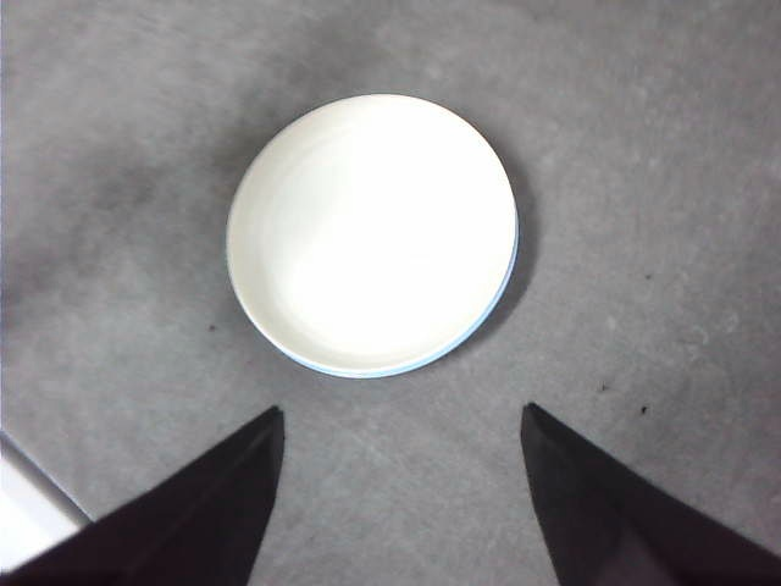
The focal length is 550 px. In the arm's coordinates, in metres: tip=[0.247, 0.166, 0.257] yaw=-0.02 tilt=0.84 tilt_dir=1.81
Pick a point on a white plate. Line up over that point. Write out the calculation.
White plate: pixel (372, 222)
Going straight down, the gripper lands at: (507, 502)
Offset right in the picture: about -0.082 m
Offset up in the picture: about 0.193 m
Picture right, in the arm's axes = (cos(yaw), sin(yaw)) = (cos(-0.02), sin(-0.02)) = (1.000, -0.020)
Picture up, in the arm's axes = (-sin(yaw), cos(yaw)) = (0.020, 1.000)
Move = offset right * picture right + offset up * picture up = -0.082 * (1.000, -0.020) + 0.193 * (0.020, 1.000) = (-0.078, 0.195) m
New position = tip + move = (0.247, 0.166) + (-0.078, 0.195) = (0.169, 0.361) m
Distance to move = sqrt((-0.078)^2 + 0.195^2) = 0.210 m
Already lined up (within 0.02 m)? 0.210 >= 0.02, so no
